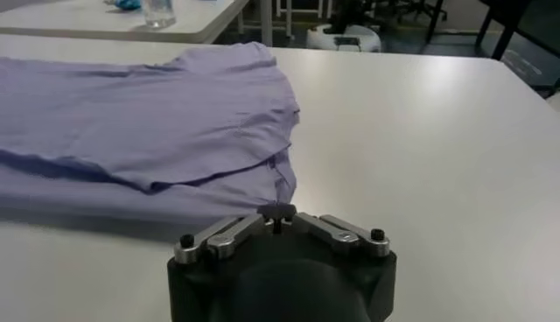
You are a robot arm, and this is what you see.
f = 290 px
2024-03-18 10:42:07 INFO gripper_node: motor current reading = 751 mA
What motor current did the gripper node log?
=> The gripper node logged a motor current of 751 mA.
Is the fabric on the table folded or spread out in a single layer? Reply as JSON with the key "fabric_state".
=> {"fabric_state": "folded"}
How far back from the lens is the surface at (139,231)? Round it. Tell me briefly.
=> The camera is 0.25 m from the surface at (139,231).
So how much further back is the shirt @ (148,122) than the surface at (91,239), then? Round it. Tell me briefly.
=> The shirt @ (148,122) is 0.12 m farther back.
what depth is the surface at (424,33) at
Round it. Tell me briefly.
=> About 2.98 m from the camera.
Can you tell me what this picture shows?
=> A black gripper with metal-linked fingers is pointed at a piece of folded light purple fabric on a white table, with another table and some chairs in the background.
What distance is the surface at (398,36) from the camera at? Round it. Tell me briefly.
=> Somewhere near 2.93 m.
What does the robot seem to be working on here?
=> It seems to be folding or handling a piece of purple cloth on a table.
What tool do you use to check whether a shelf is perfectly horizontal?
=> A spirit level
